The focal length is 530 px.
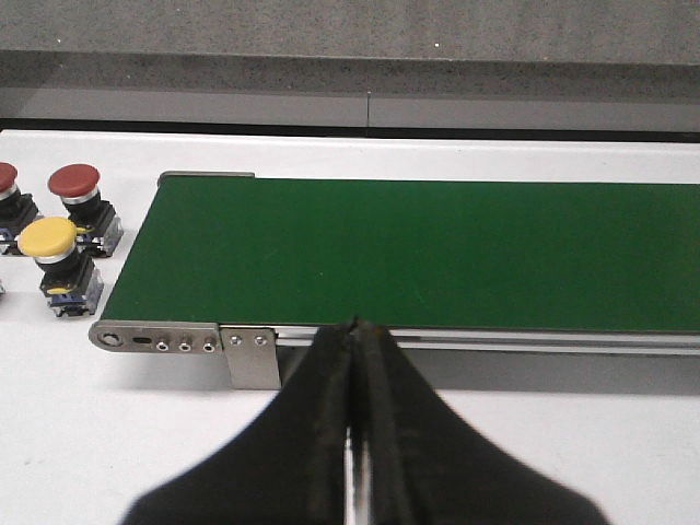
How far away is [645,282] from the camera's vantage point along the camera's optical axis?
0.359m

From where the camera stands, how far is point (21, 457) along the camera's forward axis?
0.338 metres

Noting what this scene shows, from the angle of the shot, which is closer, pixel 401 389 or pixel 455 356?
pixel 401 389

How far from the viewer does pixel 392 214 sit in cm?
40.8

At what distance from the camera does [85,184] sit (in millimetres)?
424

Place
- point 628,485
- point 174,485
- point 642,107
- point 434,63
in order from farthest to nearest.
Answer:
point 642,107 → point 434,63 → point 628,485 → point 174,485

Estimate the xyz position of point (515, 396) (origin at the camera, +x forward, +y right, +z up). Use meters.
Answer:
(0.374, 0.114, -0.110)

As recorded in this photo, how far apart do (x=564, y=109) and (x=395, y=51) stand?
19.5 centimetres

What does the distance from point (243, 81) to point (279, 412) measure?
52.6cm

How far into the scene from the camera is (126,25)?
0.578 meters

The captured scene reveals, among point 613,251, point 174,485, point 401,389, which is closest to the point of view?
point 174,485

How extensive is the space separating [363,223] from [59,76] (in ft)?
1.264

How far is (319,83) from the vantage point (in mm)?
560

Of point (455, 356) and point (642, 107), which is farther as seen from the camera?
point (642, 107)

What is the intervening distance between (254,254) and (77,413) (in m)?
0.157

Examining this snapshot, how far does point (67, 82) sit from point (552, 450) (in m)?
0.567

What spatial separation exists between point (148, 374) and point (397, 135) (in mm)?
367

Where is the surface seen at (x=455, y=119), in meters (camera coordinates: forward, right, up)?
(0.592, 0.115, 0.131)

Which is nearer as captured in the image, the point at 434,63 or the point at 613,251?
the point at 613,251

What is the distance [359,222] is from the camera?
40.2cm

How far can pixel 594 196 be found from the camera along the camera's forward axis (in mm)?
425

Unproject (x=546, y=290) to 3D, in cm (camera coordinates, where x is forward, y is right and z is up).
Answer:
(35.3, 12.8, -3.4)

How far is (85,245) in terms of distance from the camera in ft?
1.492
